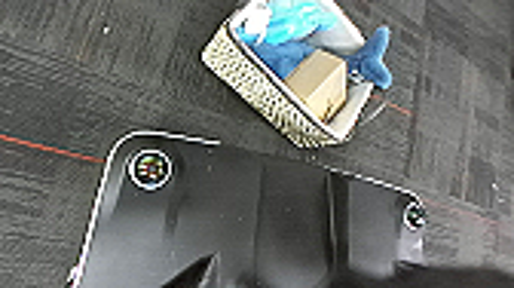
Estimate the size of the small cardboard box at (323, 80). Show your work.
Actual size ≈ 12.9 cm
Endpoints: (303, 101), (342, 62)
Size in pixels = √((342 − 303)² + (101 − 62)²) = 55 px
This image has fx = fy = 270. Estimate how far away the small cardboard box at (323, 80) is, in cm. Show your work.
Depth = focal length × actual size ÷ size in pixels = 270 × 12.9 ÷ 55 = 63.3 cm
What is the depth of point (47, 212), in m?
0.548
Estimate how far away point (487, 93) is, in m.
1.286
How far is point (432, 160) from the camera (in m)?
1.078
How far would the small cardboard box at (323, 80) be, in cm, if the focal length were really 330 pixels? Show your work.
Depth = focal length × actual size ÷ size in pixels = 330 × 12.9 ÷ 55 = 77.4 cm
